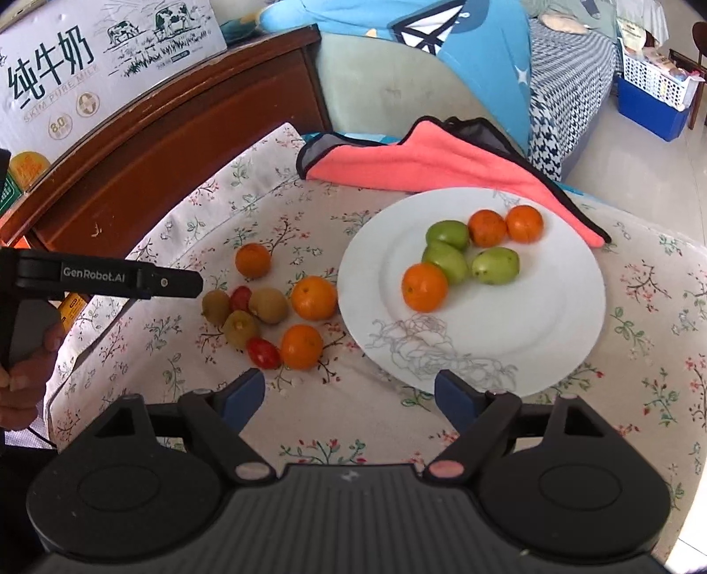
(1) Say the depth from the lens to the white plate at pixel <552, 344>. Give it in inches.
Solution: 7
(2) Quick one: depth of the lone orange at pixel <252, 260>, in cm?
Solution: 28
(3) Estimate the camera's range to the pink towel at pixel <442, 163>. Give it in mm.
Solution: 303
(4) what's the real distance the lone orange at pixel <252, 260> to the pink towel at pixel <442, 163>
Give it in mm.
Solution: 207
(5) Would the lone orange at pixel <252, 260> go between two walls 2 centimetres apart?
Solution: No.
